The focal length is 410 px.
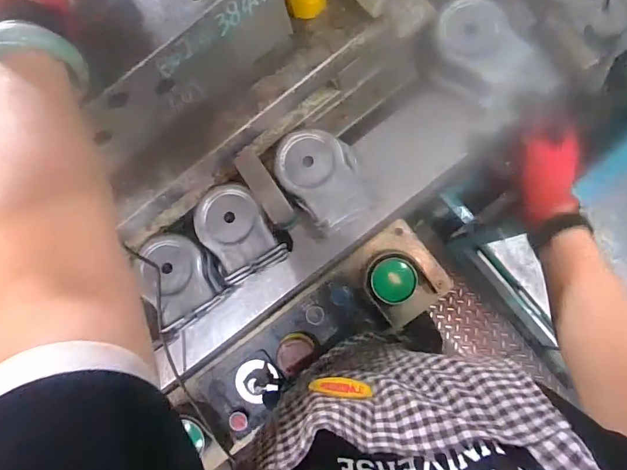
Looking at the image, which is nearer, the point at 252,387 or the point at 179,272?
the point at 179,272

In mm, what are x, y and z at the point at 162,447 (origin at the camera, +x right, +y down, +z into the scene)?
(-89, 125, 241)

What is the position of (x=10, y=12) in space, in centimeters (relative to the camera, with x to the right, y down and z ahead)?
(-22.3, -16.4, 30.3)

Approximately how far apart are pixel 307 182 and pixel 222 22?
0.764 ft

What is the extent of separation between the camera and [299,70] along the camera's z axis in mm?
508

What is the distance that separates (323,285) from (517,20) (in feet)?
1.62

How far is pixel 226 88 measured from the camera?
18.77 inches

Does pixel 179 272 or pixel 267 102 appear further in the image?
pixel 179 272

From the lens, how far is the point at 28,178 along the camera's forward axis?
24.0cm

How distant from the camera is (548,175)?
1.418 feet

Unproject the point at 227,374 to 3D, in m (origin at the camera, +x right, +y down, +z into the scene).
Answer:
(-0.138, 0.224, 0.656)

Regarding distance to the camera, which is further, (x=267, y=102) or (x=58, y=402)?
(x=267, y=102)

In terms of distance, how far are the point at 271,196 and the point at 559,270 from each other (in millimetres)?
341

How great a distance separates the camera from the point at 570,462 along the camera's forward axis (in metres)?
0.22

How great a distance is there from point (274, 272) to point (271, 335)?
113 millimetres

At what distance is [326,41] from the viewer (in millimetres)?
504

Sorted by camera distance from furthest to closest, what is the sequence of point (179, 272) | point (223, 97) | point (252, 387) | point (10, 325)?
point (252, 387) > point (179, 272) > point (223, 97) > point (10, 325)

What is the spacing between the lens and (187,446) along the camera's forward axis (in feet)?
0.85

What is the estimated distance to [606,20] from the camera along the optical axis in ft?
1.80

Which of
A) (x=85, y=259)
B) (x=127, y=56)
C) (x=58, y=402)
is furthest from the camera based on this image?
(x=127, y=56)

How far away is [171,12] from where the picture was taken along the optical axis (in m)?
0.38

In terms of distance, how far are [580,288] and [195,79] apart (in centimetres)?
45.8

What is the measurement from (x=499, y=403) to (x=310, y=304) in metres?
0.41
